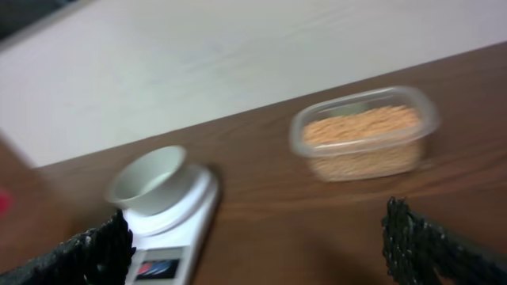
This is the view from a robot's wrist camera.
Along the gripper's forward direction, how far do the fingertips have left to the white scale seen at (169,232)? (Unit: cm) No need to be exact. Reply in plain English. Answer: Projected onto the approach axis, the distance from the fingertips to the white scale seen at (169,232) comes to 19 cm.
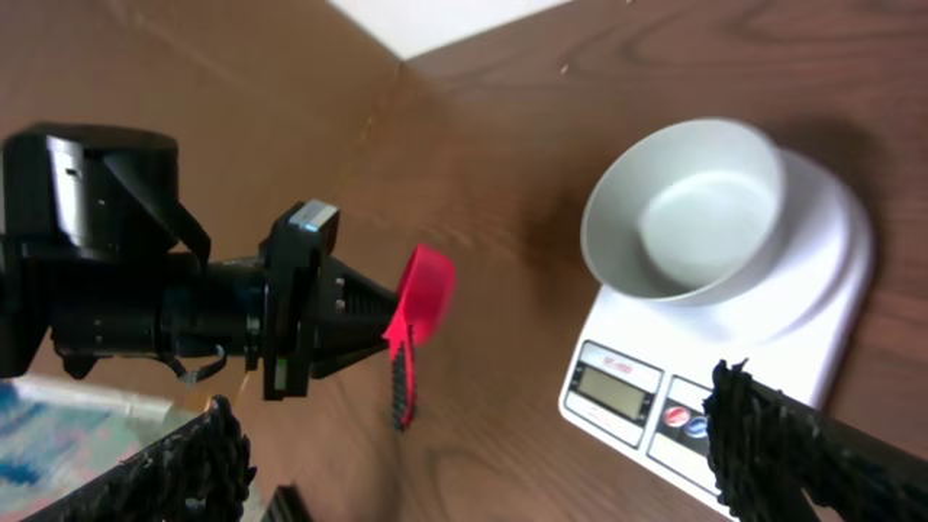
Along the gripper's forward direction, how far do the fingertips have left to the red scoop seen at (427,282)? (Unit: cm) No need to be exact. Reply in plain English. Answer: Projected onto the approach axis, the distance from the fingertips to the red scoop seen at (427,282) comes to 17 cm.
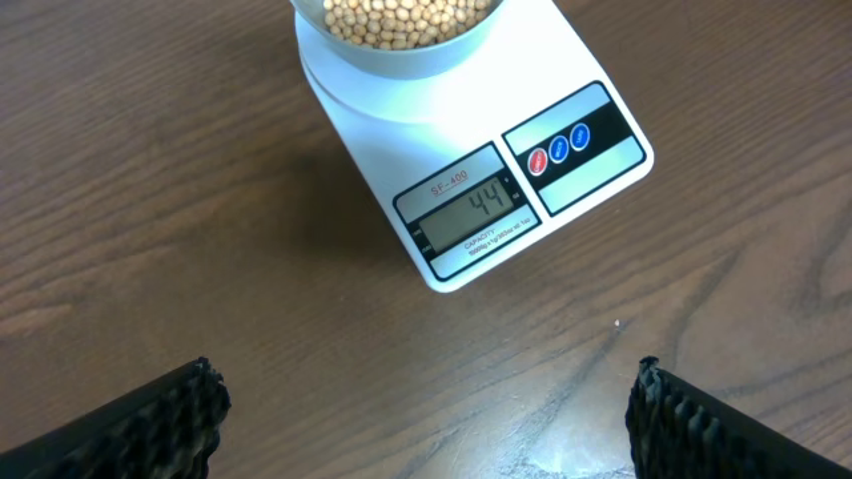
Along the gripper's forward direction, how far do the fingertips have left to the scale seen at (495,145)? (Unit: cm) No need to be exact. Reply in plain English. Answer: Projected onto the approach axis, the distance from the fingertips to the scale seen at (495,145) comes to 17 cm.
